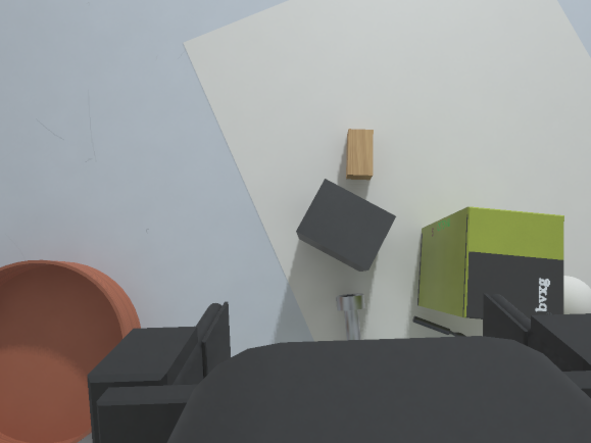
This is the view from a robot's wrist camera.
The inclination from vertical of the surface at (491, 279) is 90°.
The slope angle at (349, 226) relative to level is 0°.
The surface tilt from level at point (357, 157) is 0°.
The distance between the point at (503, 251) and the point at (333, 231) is 11.6 centimeters.
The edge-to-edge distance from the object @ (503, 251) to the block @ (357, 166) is 6.0 centimeters.
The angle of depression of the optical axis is 83°.
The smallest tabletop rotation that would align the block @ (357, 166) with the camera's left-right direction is 88°.
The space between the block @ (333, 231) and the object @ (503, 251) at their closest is 3.3 centimeters.
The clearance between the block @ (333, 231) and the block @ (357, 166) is 2.1 centimeters.
